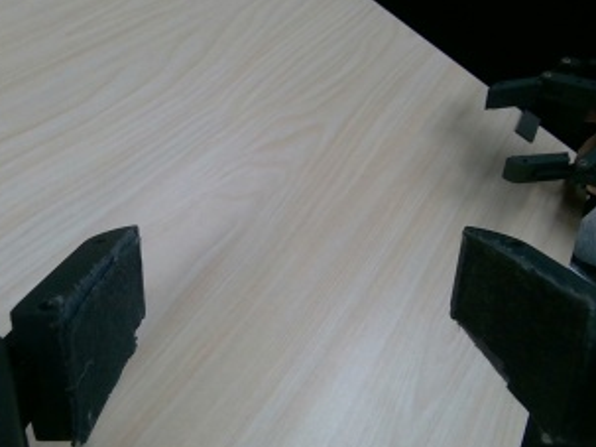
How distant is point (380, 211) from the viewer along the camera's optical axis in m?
0.34

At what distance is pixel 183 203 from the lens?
0.28 metres

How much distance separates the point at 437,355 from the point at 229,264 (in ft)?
0.50

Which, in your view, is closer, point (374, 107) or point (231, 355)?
point (231, 355)

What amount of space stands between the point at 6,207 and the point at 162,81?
0.491ft

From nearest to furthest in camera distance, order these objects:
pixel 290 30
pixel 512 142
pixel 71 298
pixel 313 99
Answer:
pixel 71 298 → pixel 313 99 → pixel 290 30 → pixel 512 142

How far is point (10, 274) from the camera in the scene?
0.707 feet

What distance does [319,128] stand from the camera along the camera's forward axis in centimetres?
36.2

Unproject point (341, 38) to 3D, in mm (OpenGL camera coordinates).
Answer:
(43, 190, -444)

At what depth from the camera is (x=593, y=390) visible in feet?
0.23

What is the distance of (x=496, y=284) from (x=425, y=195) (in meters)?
0.29

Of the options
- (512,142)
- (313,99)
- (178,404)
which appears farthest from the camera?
(512,142)

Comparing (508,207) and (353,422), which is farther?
(508,207)

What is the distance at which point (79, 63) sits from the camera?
30.2 centimetres

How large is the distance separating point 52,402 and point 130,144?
0.25 metres

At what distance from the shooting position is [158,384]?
0.22 m

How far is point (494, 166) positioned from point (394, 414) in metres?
0.27

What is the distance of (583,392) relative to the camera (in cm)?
6.9

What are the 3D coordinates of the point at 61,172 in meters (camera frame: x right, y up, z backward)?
(-0.148, 0.032, -0.255)

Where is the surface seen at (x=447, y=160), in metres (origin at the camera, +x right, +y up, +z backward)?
(0.136, 0.058, -0.404)

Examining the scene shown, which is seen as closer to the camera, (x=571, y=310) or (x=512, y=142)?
(x=571, y=310)

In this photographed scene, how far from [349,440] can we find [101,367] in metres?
0.20

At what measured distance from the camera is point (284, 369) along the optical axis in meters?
0.25
